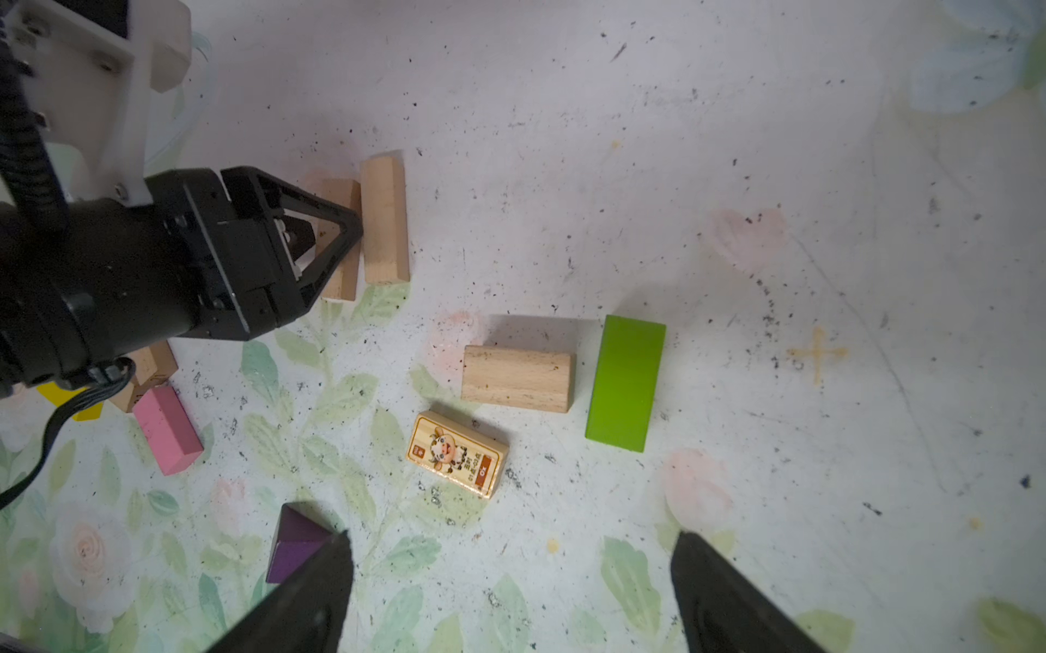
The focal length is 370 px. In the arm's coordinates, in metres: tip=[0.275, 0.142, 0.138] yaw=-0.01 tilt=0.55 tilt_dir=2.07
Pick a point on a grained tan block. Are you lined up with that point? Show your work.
Grained tan block: pixel (510, 377)
Where the gripper would land: (571, 438)
Offset right in the image ≈ -0.029 m
Offset up in the image ≈ 0.035 m
Image right, in the arm's axes = (cos(yaw), sin(yaw)) = (cos(-0.01), sin(-0.01)) = (1.000, -0.010)
Image up, in the arm's axes = (-sin(yaw), cos(yaw)) = (0.010, 1.000)
Move = offset right × image right + offset up × image up = -0.029 × (1.000, -0.010) + 0.035 × (0.010, 1.000) = (-0.029, 0.035) m
Goal = tip + move = (0.275, 0.142) + (-0.029, 0.035) = (0.246, 0.177) m
Distance to move = √((-0.029)² + 0.035²) = 0.045 m
Lined up (within 0.02 m)? 0.045 ≥ 0.02, so no
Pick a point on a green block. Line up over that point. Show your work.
Green block: pixel (633, 338)
Where the gripper would land: (571, 438)
Offset right in the image ≈ 0.034 m
Offset up in the image ≈ 0.053 m
Image right, in the arm's axes = (cos(yaw), sin(yaw)) = (cos(-0.01), sin(-0.01)) = (1.000, -0.010)
Image up, in the arm's axes = (-sin(yaw), cos(yaw)) = (0.010, 1.000)
Move = offset right × image right + offset up × image up = 0.034 × (1.000, -0.010) + 0.053 × (0.010, 1.000) = (0.035, 0.053) m
Goal = tip + move = (0.275, 0.142) + (0.035, 0.053) = (0.310, 0.195) m
Distance to move = √(0.035² + 0.053²) = 0.064 m
Lined up before moving (within 0.02 m)? 0.064 ≥ 0.02, so no
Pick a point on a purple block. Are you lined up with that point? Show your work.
Purple block: pixel (299, 534)
Where the gripper would land: (571, 438)
Offset right in the image ≈ -0.183 m
Offset up in the image ≈ -0.068 m
Image right, in the arm's axes = (cos(yaw), sin(yaw)) = (cos(-0.01), sin(-0.01)) = (1.000, -0.010)
Image up, in the arm's axes = (-sin(yaw), cos(yaw)) = (0.010, 1.000)
Move = offset right × image right + offset up × image up = -0.183 × (1.000, -0.010) + (-0.068) × (0.010, 1.000) = (-0.184, -0.066) m
Goal = tip + move = (0.275, 0.142) + (-0.184, -0.066) = (0.091, 0.076) m
Distance to move = √((-0.184)² + (-0.066)²) = 0.195 m
Lined up (within 0.02 m)? 0.195 ≥ 0.02, so no
